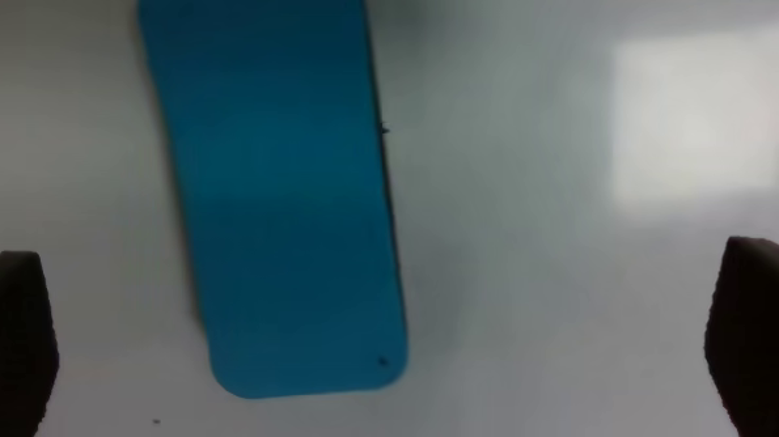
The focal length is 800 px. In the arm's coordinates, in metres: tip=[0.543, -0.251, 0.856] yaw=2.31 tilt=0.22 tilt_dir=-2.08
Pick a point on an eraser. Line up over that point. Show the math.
Eraser: pixel (276, 169)
Where the gripper would land: (386, 187)
Error right in the image ≈ -0.026 m
Error up in the image ≈ 0.004 m
Image right, in the arm's axes = (cos(yaw), sin(yaw)) = (cos(2.31), sin(2.31)) = (-0.674, 0.739)
Image up, in the arm's axes = (-sin(yaw), cos(yaw)) = (-0.739, -0.674)
Move = error right × image right + error up × image up = -0.026 × (-0.674, 0.739) + 0.004 × (-0.739, -0.674) = (0.015, -0.022) m
Goal = tip + move = (0.543, -0.251) + (0.015, -0.022) = (0.558, -0.273) m
Length of the move = √(0.015² + (-0.022)²) = 0.027 m
Lined up to begin with (within 0.02 m)? 0.027 ≥ 0.02, so no
